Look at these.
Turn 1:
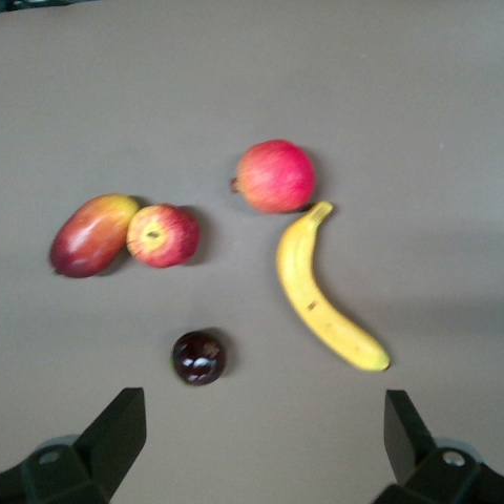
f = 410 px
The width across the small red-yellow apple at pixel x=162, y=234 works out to 2.9 in.
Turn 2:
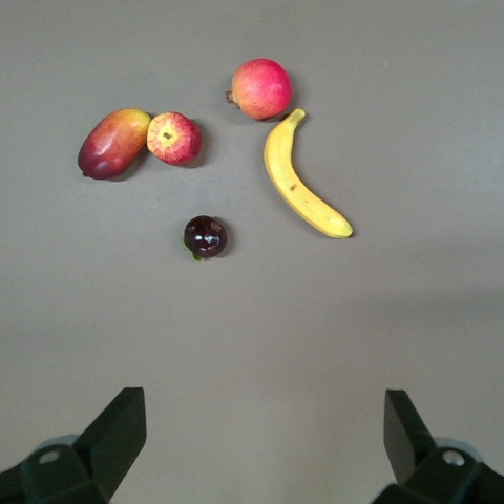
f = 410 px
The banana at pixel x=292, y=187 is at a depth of 22.0 in.
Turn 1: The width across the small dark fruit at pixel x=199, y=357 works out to 2.2 in.
